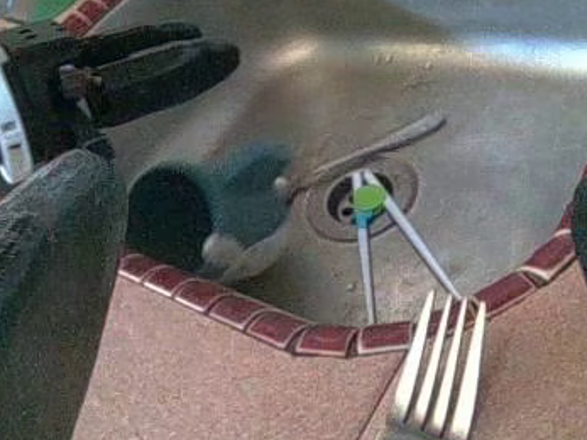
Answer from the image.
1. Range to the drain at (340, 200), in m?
0.506 m.
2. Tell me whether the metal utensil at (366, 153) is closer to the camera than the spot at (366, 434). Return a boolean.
False
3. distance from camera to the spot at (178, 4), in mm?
560 mm.
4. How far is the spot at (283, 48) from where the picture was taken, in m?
0.609 m.
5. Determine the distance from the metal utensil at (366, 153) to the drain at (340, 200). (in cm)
4.8 cm.
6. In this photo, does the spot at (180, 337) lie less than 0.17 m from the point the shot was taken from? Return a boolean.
False
